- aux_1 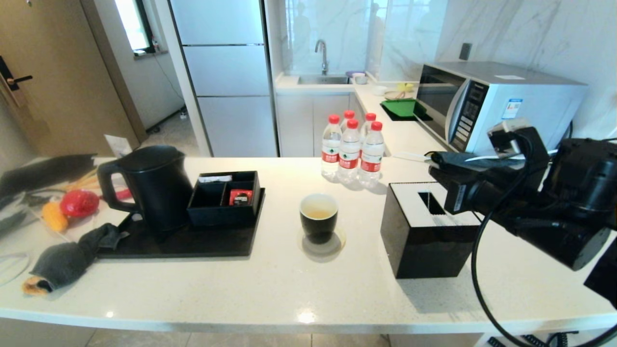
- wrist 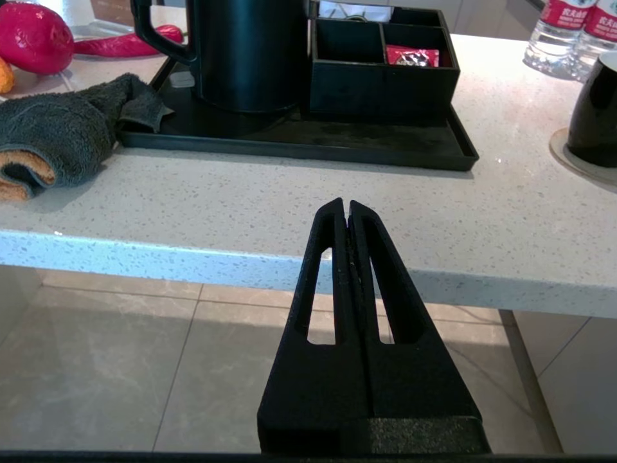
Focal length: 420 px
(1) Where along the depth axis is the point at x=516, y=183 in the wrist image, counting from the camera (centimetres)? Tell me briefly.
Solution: Its depth is about 42.3 cm.
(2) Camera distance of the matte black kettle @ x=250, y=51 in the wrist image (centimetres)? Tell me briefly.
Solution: Around 42.7 cm.
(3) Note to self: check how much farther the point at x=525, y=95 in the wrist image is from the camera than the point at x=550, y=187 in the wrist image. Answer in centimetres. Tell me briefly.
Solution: About 16.3 cm further away.
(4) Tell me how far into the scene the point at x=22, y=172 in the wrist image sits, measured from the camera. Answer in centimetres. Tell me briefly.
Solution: It's 32.7 cm away.
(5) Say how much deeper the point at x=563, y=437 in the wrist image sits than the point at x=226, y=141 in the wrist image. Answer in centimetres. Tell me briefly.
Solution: Estimated 64.1 cm.
